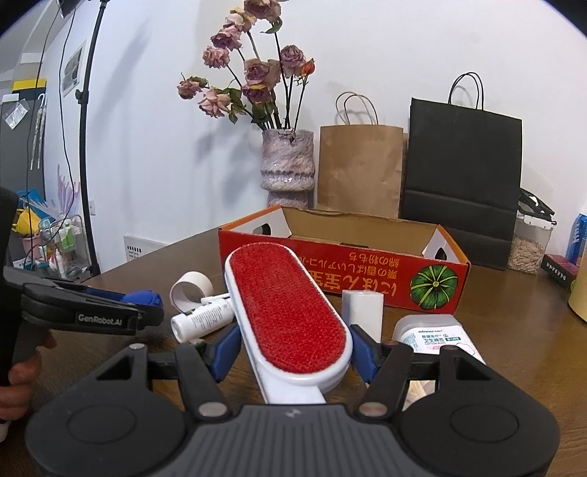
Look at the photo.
- For my depth test, please say which of the white roll at 363,316 and the spot at pixel 292,214 is the farther object.
[A] the white roll at 363,316 [B] the spot at pixel 292,214
- B
- For my depth test, please say which of the white tub at 437,336 and the spot at pixel 144,372 is the farther object.
[A] the spot at pixel 144,372 [B] the white tub at 437,336
- B
- For my depth test, please say which of the spot at pixel 375,357 and the spot at pixel 405,88 is the farther object.
[A] the spot at pixel 405,88 [B] the spot at pixel 375,357
- A
- For my depth test, please say which of the spot at pixel 96,134 and the spot at pixel 402,83 is the farther object.
[A] the spot at pixel 402,83 [B] the spot at pixel 96,134
- B
